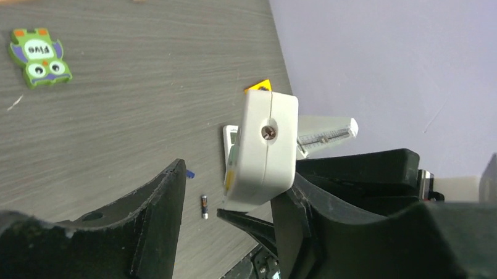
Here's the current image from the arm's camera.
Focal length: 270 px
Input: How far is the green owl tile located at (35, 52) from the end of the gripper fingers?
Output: about 32.6 cm
